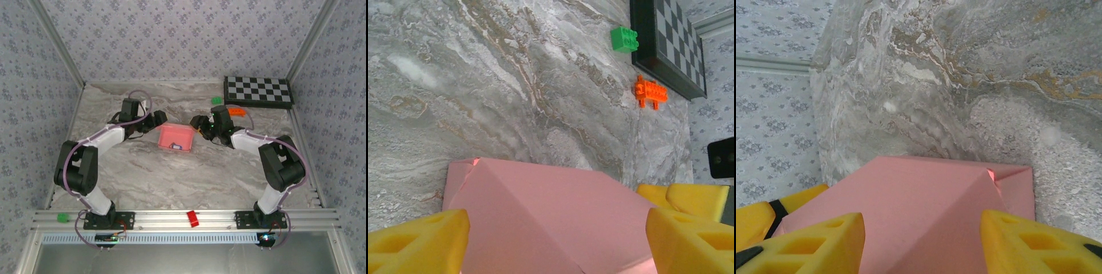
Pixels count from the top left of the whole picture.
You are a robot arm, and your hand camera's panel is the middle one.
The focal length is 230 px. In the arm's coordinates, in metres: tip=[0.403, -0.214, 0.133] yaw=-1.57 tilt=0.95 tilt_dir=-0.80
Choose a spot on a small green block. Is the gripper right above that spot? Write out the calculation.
Small green block: at (624, 39)
Where the gripper would land: (527, 215)
Gap right in the image ≈ 0.234 m
Gap up in the image ≈ 0.226 m
Image right, in the arm's axes = (cos(yaw), sin(yaw)) = (cos(-1.57), sin(-1.57)) = (0.001, -1.000)
Image up, in the arm's axes = (-sin(yaw), cos(yaw)) = (1.000, 0.001)
Move = gap right · image right + gap up · image up = 0.234 · (0.001, -1.000) + 0.226 · (1.000, 0.001) = (0.226, -0.234) m
Goal = tip + move = (0.403, -0.214) + (0.226, -0.234) = (0.629, -0.448) m
Distance to move = √(0.226² + (-0.234)²) = 0.325 m
Lined up (within 0.02 m)? 0.325 ≥ 0.02, so no
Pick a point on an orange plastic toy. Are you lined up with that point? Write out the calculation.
Orange plastic toy: at (651, 91)
Where the gripper would land: (527, 215)
Gap right in the image ≈ 0.327 m
Gap up in the image ≈ 0.164 m
Image right, in the arm's axes = (cos(yaw), sin(yaw)) = (cos(-1.57), sin(-1.57)) = (0.001, -1.000)
Image up, in the arm's axes = (-sin(yaw), cos(yaw)) = (1.000, 0.001)
Move = gap right · image right + gap up · image up = 0.327 · (0.001, -1.000) + 0.164 · (1.000, 0.001) = (0.164, -0.327) m
Goal = tip + move = (0.403, -0.214) + (0.164, -0.327) = (0.567, -0.541) m
Distance to move = √(0.164² + (-0.327)²) = 0.366 m
Lined up (within 0.02 m)? 0.366 ≥ 0.02, so no
